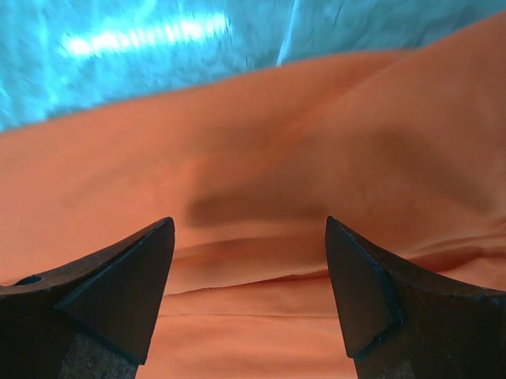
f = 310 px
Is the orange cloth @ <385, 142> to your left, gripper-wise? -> no
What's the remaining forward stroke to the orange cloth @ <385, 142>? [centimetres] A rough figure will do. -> 2 centimetres
